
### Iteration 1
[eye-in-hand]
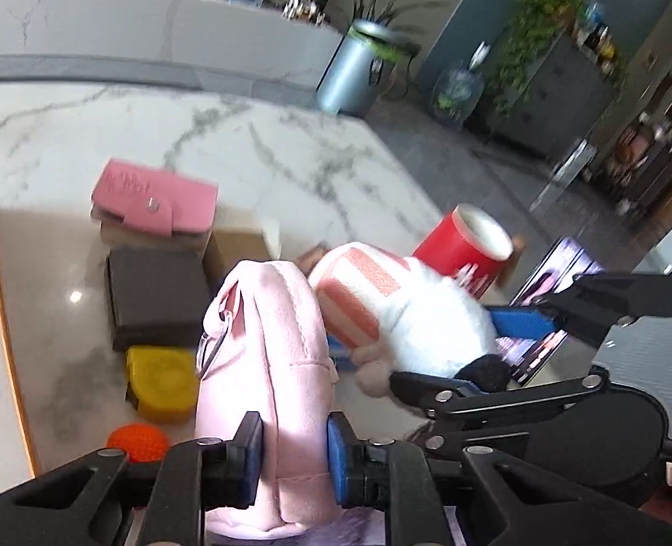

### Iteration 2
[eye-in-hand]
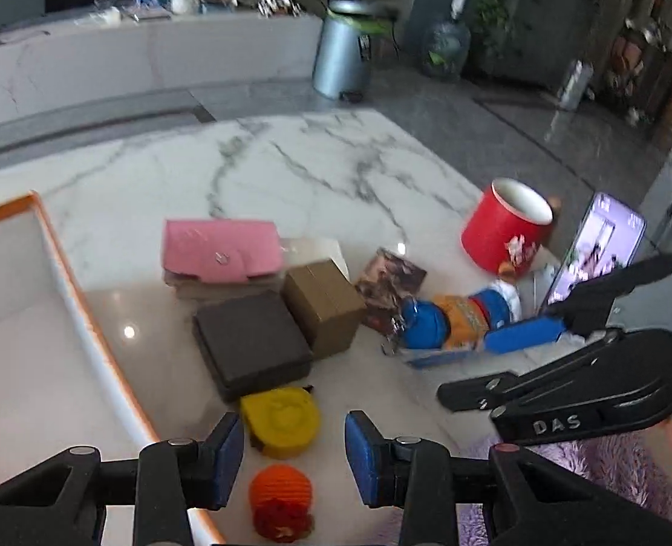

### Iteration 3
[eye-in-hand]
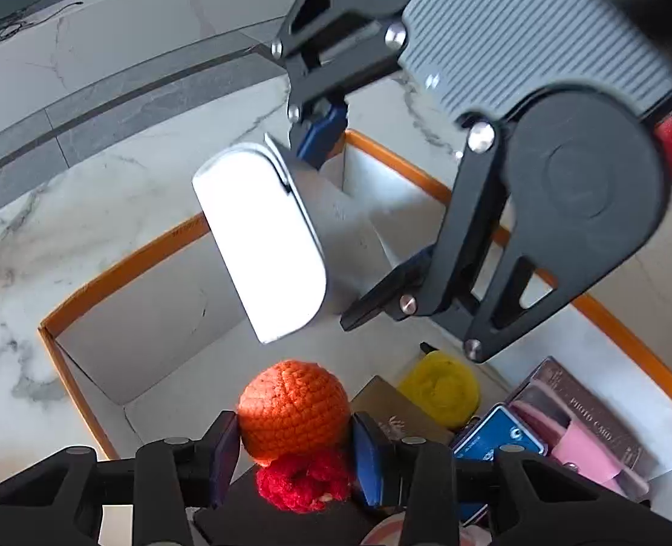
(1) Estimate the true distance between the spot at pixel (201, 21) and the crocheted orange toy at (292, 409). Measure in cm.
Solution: 179.1 centimetres
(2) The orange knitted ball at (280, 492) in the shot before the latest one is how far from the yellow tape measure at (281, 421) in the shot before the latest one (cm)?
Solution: 6.3 centimetres
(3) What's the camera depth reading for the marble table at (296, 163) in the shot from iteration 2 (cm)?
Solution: 59.9 centimetres
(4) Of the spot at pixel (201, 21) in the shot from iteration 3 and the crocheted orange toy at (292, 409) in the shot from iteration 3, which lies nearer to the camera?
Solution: the crocheted orange toy at (292, 409) in the shot from iteration 3
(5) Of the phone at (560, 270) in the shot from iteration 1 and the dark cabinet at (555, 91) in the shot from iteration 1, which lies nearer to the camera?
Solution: the phone
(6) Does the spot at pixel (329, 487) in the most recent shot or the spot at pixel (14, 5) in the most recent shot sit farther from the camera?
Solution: the spot at pixel (14, 5) in the most recent shot
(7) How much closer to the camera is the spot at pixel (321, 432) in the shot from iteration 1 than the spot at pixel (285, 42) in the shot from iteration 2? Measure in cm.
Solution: 168.3 centimetres
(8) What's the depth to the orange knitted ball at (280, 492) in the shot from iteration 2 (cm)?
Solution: 24.6 centimetres
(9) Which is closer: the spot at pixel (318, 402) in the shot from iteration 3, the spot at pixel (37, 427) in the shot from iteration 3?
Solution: the spot at pixel (318, 402) in the shot from iteration 3
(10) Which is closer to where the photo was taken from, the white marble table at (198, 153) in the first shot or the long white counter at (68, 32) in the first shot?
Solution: the white marble table
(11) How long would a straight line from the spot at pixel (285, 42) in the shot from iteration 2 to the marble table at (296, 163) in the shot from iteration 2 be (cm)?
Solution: 151.8 centimetres
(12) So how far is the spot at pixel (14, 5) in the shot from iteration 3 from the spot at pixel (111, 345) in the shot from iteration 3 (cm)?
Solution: 180.8 centimetres
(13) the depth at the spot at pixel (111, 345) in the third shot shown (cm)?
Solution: 23.0 centimetres
